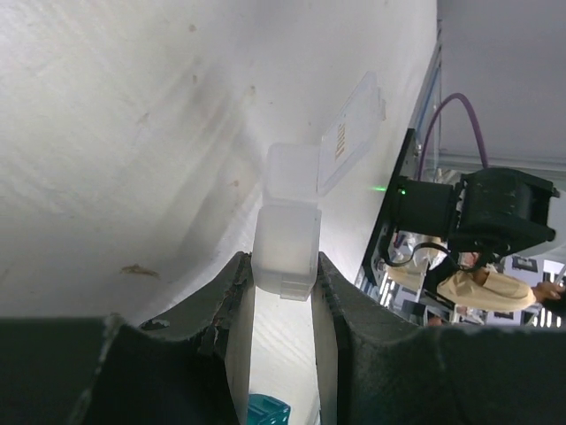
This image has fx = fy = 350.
Measured from the camera, the surface at (366, 57) is 263 mm away.
Looking through the camera, the surface at (6, 95) is about 77 mm away.
The camera sees the surface at (342, 287) at a depth of 99 mm.
Seen from the camera, of the surface at (152, 187) and the surface at (509, 99) the further one is the surface at (509, 99).
The actual distance between the surface at (509, 99) and the surface at (262, 177) is close to 590 mm.
The real-world distance between the surface at (152, 187) and the surface at (366, 57) is approximately 213 mm.
